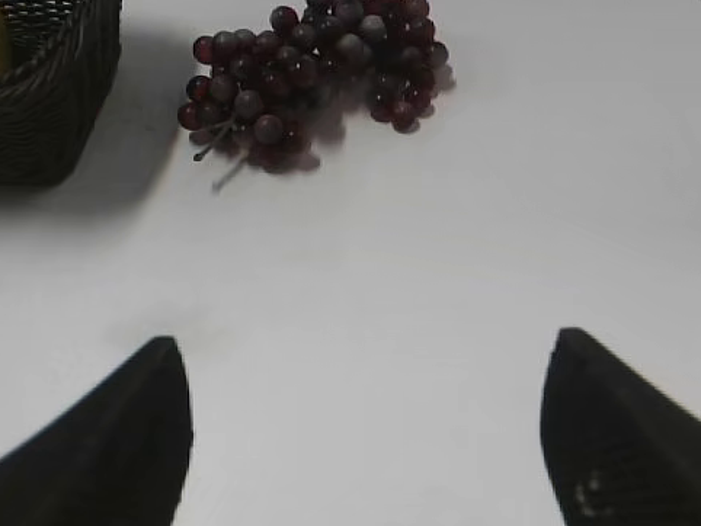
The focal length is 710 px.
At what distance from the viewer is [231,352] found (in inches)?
14.46

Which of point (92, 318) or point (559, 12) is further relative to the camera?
point (559, 12)

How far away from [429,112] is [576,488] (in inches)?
15.26

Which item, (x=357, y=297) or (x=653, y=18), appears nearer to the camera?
(x=357, y=297)

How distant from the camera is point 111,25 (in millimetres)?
439

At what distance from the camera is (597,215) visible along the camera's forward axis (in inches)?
16.41

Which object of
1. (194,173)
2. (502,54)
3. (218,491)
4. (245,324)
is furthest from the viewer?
(502,54)

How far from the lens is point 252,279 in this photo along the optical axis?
1.292ft

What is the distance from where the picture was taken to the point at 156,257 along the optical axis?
0.40 metres

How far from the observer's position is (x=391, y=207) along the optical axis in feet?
1.39

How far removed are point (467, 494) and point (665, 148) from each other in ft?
0.86

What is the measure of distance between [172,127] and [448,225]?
191 mm

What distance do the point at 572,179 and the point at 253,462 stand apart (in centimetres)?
25.2

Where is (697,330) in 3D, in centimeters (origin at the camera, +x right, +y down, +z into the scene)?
(18.2, 3.5, 37.1)

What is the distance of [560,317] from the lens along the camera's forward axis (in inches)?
14.82

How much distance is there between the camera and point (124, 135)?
459 millimetres

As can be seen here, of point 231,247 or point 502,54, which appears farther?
point 502,54

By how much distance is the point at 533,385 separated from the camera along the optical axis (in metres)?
0.35

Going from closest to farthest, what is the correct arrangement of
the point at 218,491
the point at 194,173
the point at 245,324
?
the point at 218,491 < the point at 245,324 < the point at 194,173

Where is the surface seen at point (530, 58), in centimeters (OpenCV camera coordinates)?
(12.8, -14.6, 50.3)

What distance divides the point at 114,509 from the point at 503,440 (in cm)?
27.3

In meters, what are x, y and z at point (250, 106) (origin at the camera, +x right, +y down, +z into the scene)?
(-0.058, -0.091, 0.417)

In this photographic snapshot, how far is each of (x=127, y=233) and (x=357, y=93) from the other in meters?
0.18
